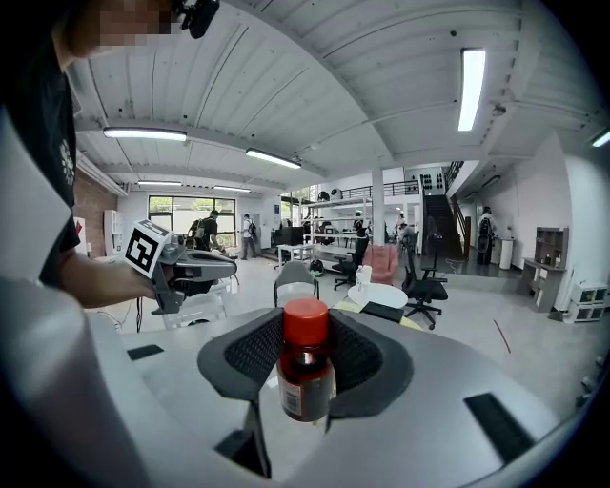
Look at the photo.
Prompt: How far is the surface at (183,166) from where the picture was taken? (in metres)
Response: Approximately 2.93 metres.

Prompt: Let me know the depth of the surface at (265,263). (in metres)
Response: Roughly 4.87 metres from the viewpoint.

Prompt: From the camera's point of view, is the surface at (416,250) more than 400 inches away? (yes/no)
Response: no

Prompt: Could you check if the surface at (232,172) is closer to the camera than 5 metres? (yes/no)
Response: yes

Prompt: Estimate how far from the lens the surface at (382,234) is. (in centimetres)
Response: 313 centimetres or so.

